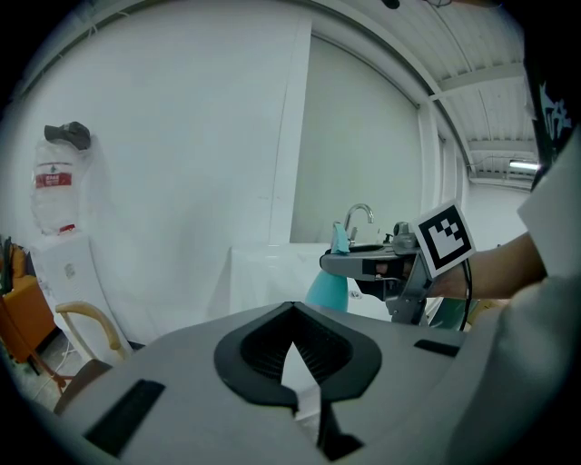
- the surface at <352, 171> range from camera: 0.812 metres
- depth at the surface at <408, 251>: 0.131 metres
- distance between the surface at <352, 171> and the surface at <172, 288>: 1.189 metres
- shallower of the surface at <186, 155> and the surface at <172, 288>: The surface at <186, 155>
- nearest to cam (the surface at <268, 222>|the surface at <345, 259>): The surface at <345, 259>
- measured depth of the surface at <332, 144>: 0.730 metres
